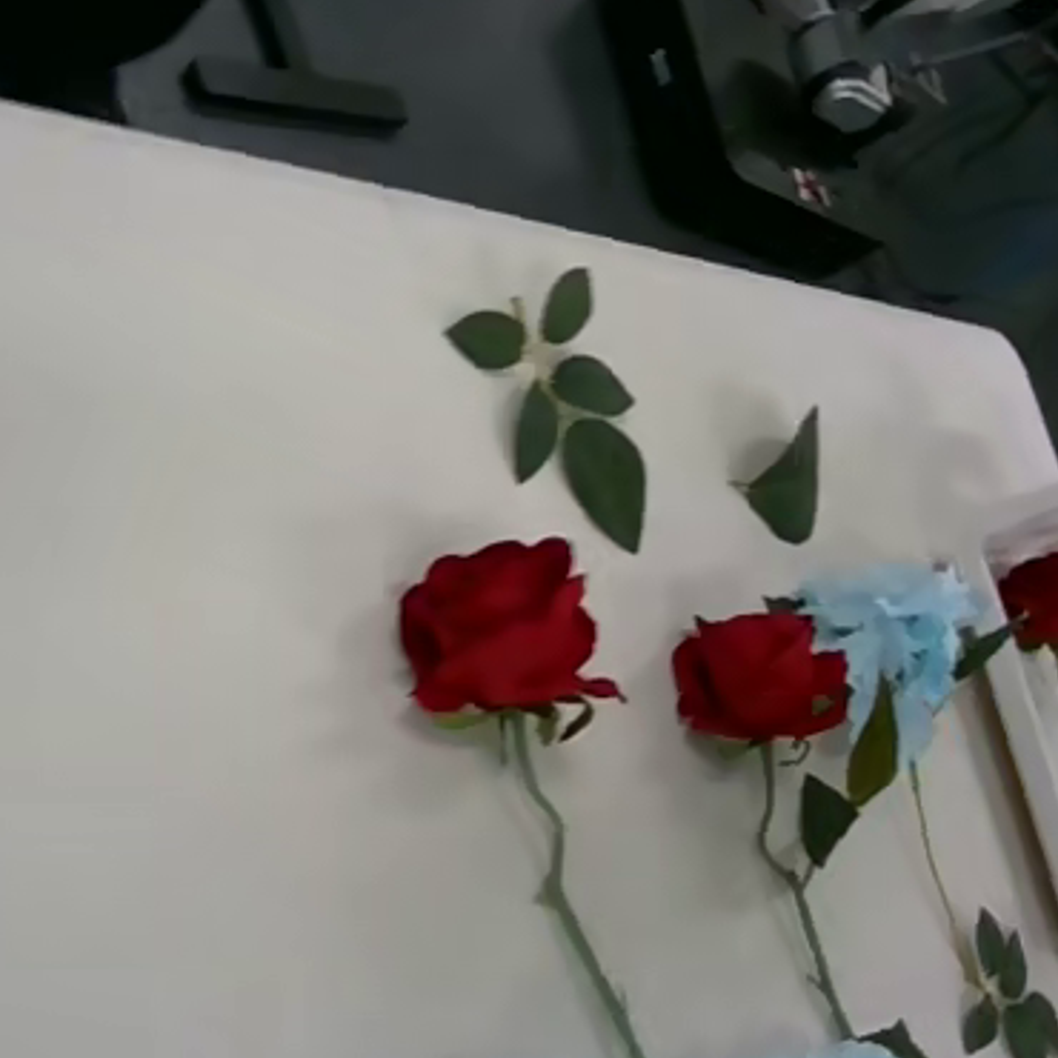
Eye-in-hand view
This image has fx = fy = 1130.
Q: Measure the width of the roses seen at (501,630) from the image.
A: 7.8 cm.
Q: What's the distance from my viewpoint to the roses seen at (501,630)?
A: 42.6 cm.
